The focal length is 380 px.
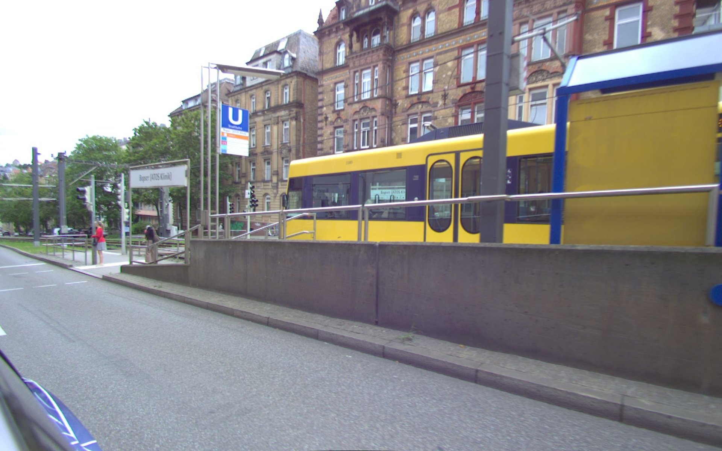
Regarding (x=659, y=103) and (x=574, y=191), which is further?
(x=574, y=191)

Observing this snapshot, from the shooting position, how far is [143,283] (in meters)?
9.42

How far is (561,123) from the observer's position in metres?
3.78

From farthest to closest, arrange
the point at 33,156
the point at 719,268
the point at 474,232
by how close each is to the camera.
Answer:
the point at 33,156 → the point at 474,232 → the point at 719,268

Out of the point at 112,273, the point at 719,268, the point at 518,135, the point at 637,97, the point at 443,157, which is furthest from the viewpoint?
the point at 112,273

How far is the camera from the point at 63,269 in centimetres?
1432

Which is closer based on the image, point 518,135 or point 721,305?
point 721,305

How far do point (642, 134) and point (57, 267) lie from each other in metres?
18.7

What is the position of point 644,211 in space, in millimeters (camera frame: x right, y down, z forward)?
(2590, -112, 3360)

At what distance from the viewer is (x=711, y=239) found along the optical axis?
10.1 feet

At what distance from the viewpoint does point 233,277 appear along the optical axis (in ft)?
23.6

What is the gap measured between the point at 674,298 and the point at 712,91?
1661 millimetres

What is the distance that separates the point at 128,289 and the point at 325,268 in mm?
6641

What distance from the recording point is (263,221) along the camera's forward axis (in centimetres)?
3977

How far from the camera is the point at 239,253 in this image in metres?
7.08

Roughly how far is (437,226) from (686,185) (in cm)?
510

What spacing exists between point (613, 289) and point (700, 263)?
1.98 ft

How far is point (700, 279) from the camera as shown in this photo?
284 centimetres

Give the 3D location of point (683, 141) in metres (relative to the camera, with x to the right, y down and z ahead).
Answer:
(2.76, -0.68, 3.16)

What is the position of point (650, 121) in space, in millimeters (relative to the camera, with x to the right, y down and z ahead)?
(2588, -873, 3292)

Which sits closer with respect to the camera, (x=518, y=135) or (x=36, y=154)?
(x=518, y=135)

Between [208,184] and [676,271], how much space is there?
310 inches

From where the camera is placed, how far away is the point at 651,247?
3034 millimetres
